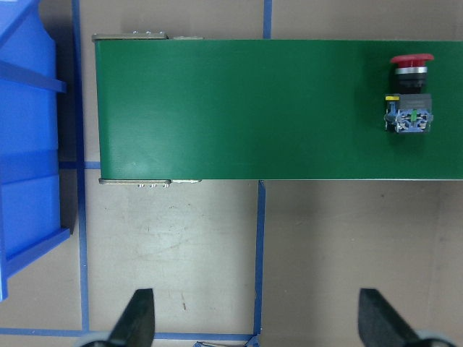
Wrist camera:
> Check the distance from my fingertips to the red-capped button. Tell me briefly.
30.7 cm away.
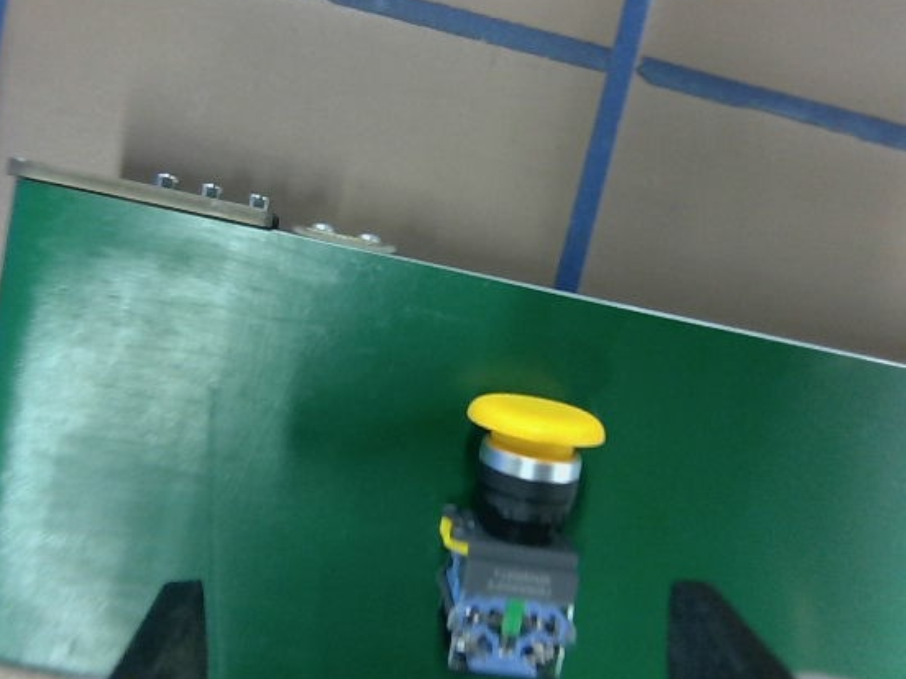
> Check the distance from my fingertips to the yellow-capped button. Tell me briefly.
8.1 cm away.
